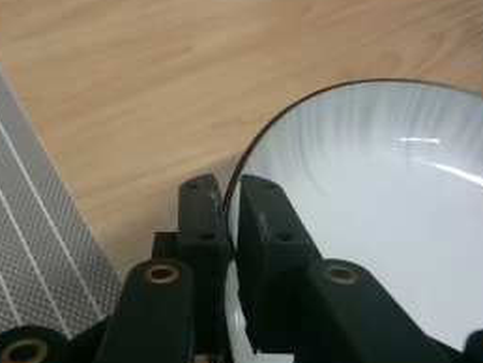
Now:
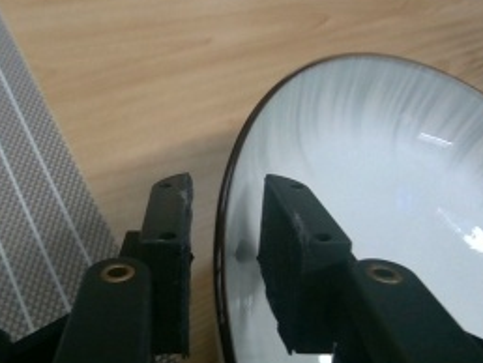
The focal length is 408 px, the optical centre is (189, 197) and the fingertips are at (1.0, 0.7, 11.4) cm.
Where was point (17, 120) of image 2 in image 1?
[8, 149]
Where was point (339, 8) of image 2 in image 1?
out of view
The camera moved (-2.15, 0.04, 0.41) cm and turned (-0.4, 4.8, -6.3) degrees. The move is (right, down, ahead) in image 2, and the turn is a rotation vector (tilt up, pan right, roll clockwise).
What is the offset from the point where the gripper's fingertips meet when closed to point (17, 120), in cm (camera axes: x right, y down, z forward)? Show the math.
In image 1: (8, 149)
Lens distortion: small
With the camera's turn undone = (8, 149) rotated by (0.4, -4.8, 6.3) degrees = (-28, 122)
Parallax in x = -28 - 17 = -45 px
Pixels from centre = -28 - 189 = -217 px
Depth = (focal length × move right - pixels from centre × move ahead) / parallax = (408 × (-2.15) - (-217) × 0.41) / (-45) = (-877.2 - (-88.97)) / (-45) = -788.23 / (-45) = 17.5 cm
Right of the camera = (x - centre x) × depth / focal length = (17 - 189) × 17.5 / 408 = -7.4 cm
Down from the camera = (y - centre y) × depth / focal length = (120 - 197) × 17.5 / 408 = -3.3 cm
Offset = (right, down, depth) - fingertips = (-7.4, -3.3, 17.5) - (1.0, 0.7, 11.4) = (-8.4, -4.0, 6.1) cm
Between the fingers? no
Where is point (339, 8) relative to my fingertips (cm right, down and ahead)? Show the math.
In image 1: out of view, so can't triangulate
Estimated depth ≈ 28.7 cm
Right of the camera ≈ 10.7 cm
Down from the camera ≈ -13.4 cm
Offset = (right, down, depth) - fingertips = (10.7, -13.4, 28.7) - (1.0, 0.7, 11.4) = (9.7, -14.1, 17.3) cm
Between the fingers? no
